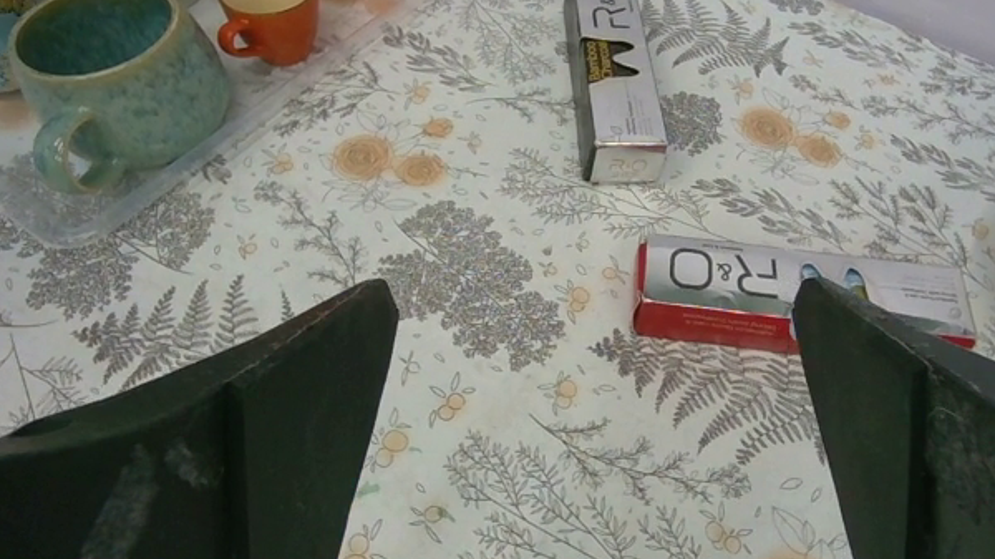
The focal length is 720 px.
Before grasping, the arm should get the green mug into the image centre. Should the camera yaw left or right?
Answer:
left
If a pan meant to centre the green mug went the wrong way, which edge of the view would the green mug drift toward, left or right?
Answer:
left
